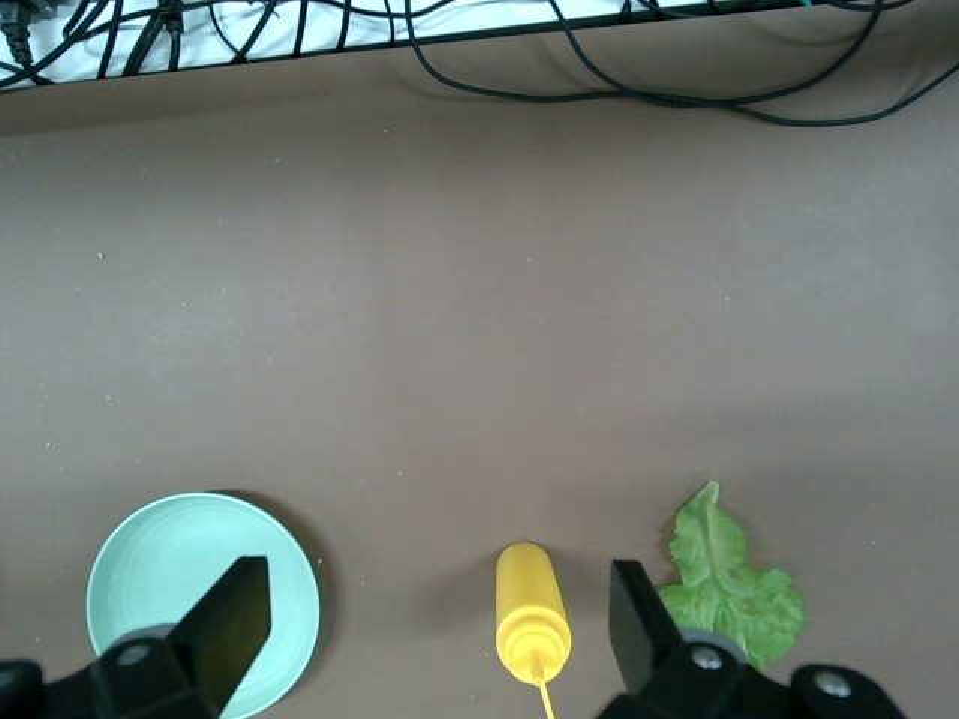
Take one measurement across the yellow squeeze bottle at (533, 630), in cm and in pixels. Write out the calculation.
Physical size ≈ 4.6 cm
Endpoints: (498, 630), (570, 630)
Apparent size = 570 - 498 = 72 px
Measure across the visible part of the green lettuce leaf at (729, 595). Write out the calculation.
Physical size ≈ 13.9 cm
Endpoints: (676, 527), (778, 657)
Apparent size = √((778 - 676)² + (657 - 527)²) = 165 px
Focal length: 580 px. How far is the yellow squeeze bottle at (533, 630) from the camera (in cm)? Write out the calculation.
Distance from the camera = focal length · physical size / apparent size = 580 · 4.6 / 72 = 37.1 cm
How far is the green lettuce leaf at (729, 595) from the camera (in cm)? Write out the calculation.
Distance from the camera = focal length · physical size / apparent size = 580 · 13.9 / 165 = 48.9 cm
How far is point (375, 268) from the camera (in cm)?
50.0
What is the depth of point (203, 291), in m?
0.505
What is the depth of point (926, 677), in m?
0.496
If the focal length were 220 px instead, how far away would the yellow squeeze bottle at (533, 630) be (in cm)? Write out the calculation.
Distance from the camera = focal length · physical size / apparent size = 220 · 4.6 / 72 = 14.1 cm
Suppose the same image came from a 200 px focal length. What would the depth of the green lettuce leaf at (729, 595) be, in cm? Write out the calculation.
Distance from the camera = focal length · physical size / apparent size = 200 · 13.9 / 165 = 16.8 cm
